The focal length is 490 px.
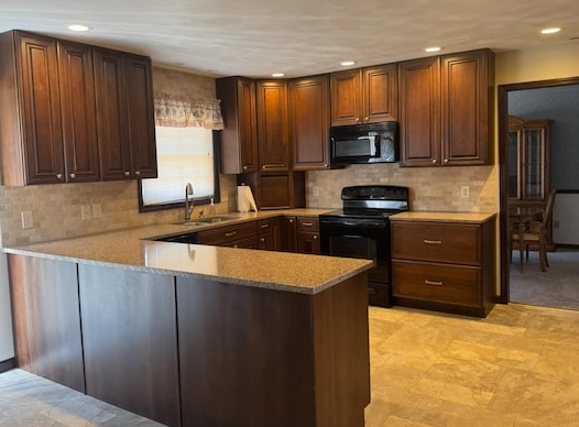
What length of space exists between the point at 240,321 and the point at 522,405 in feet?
5.64

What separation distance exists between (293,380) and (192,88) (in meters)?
3.53

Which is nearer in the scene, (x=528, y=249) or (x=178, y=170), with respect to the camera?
(x=178, y=170)

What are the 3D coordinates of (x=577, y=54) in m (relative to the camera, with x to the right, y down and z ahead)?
(2.44, -1.35, 4.18)

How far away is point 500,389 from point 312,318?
5.30 feet

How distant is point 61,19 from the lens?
2.94m

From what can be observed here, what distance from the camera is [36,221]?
357cm

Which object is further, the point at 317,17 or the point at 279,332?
the point at 317,17

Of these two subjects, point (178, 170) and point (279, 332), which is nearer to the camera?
point (279, 332)

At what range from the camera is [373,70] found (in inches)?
190

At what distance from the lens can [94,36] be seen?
3.36 meters

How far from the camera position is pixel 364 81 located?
16.1 feet

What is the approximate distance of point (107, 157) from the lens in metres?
3.71

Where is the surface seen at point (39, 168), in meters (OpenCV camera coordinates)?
(-1.69, -0.30, 3.26)

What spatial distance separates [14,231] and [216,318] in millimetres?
1953

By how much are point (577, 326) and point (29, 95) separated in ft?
14.8

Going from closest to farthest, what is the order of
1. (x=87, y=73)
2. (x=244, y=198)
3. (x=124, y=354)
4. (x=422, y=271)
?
(x=124, y=354)
(x=87, y=73)
(x=422, y=271)
(x=244, y=198)

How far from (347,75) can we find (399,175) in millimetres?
1176

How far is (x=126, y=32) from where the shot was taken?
10.8ft

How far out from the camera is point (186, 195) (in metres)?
4.77

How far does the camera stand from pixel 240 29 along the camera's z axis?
3.33 m

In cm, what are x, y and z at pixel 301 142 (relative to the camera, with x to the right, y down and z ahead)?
(13, -79, 540)

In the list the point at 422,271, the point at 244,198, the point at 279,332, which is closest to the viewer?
the point at 279,332
